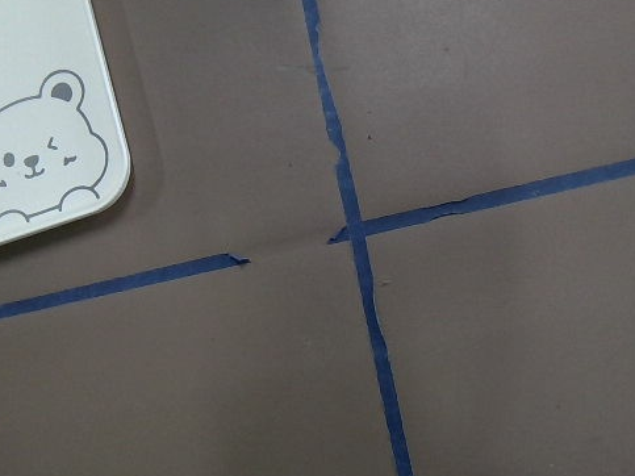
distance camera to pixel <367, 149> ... 0.397m
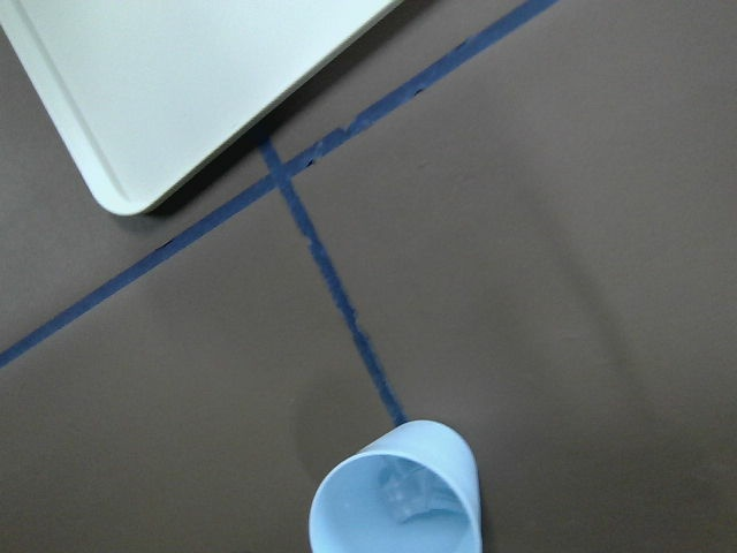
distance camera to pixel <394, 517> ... 0.294m
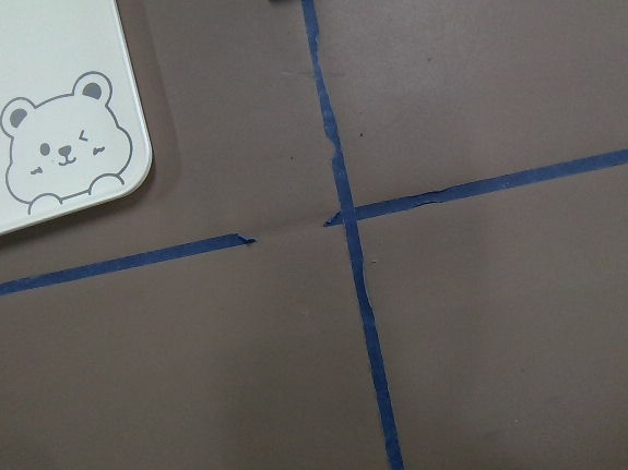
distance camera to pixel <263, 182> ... 0.387m
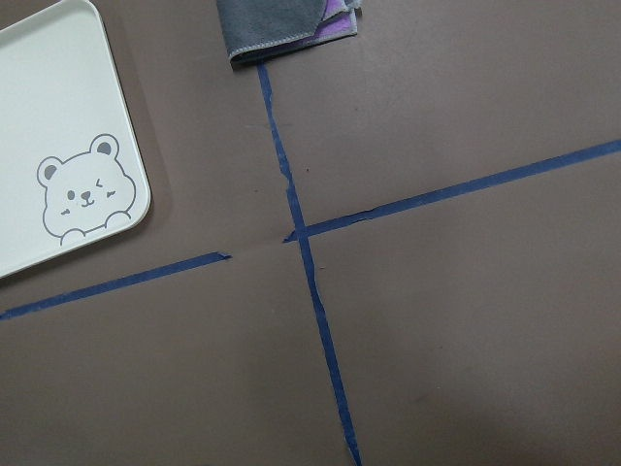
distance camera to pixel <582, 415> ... 0.373m
